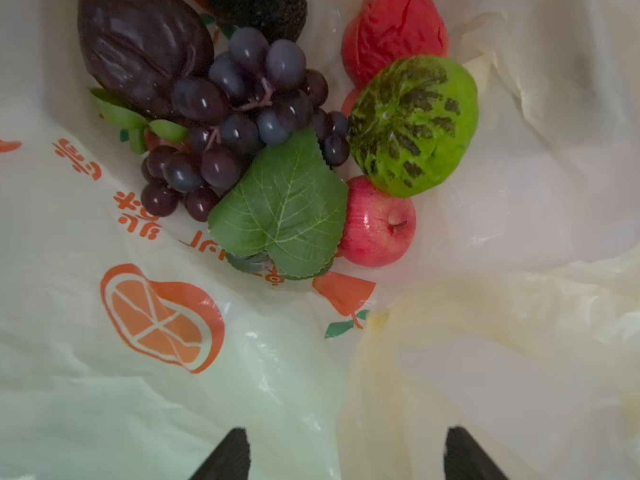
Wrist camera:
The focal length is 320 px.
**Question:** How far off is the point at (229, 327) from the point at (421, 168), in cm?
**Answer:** ~12.3 cm

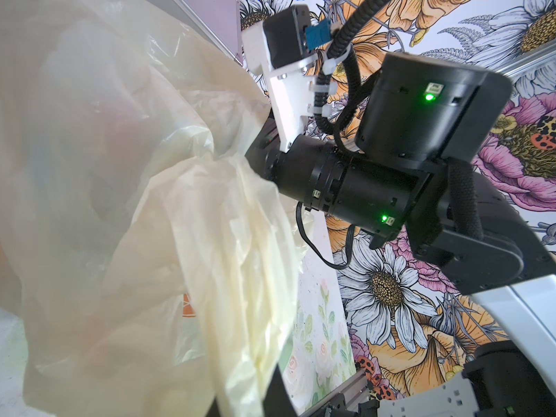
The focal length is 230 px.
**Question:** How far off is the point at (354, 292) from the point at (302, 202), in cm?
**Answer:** ~76.0 cm

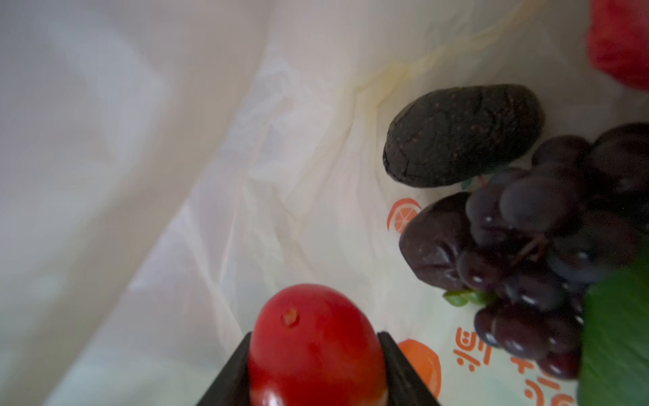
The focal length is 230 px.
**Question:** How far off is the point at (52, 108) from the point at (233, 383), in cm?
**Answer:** ~42.2 cm

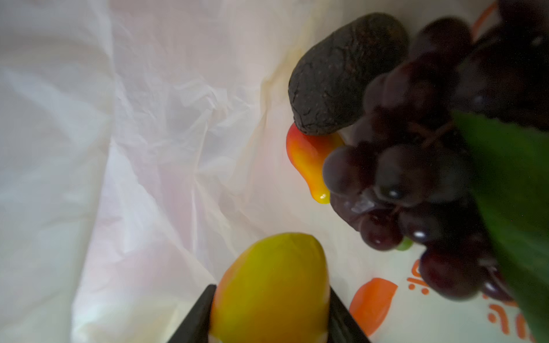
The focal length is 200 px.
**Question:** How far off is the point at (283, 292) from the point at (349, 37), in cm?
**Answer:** ~11.9 cm

